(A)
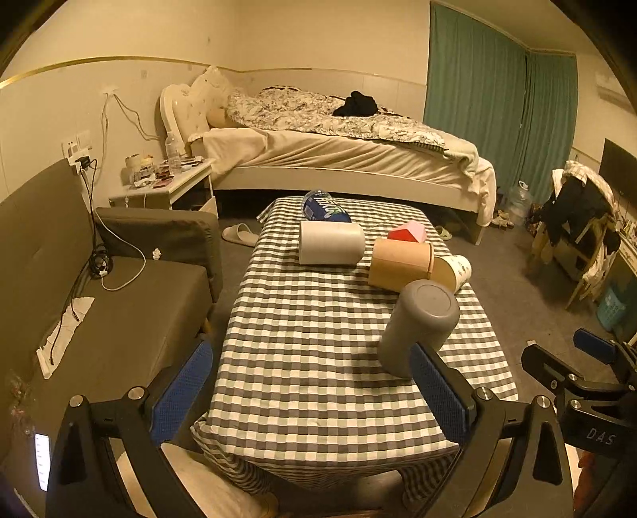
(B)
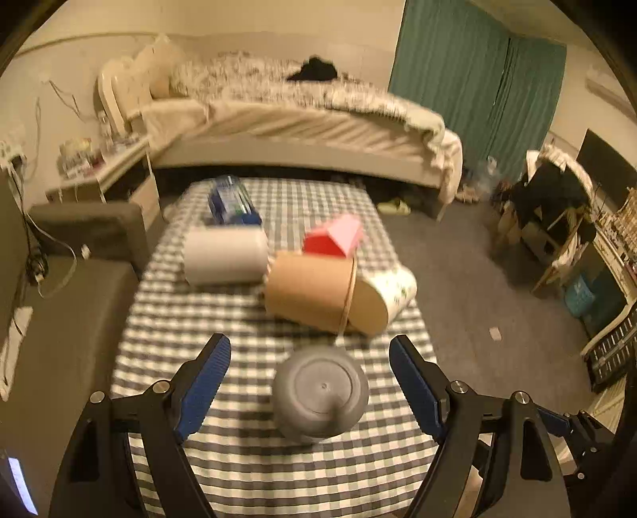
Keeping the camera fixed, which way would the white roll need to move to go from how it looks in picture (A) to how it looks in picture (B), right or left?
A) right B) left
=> B
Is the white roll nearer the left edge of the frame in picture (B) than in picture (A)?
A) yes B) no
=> A
